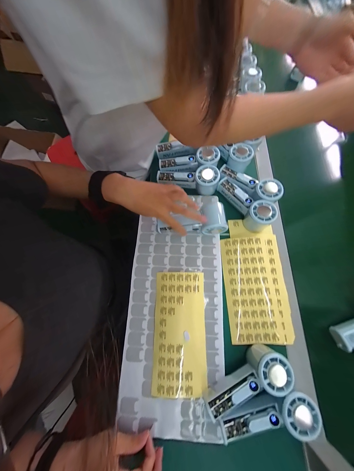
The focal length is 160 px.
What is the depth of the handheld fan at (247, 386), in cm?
27.4
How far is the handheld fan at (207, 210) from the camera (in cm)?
35.9
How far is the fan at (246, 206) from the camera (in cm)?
38.2
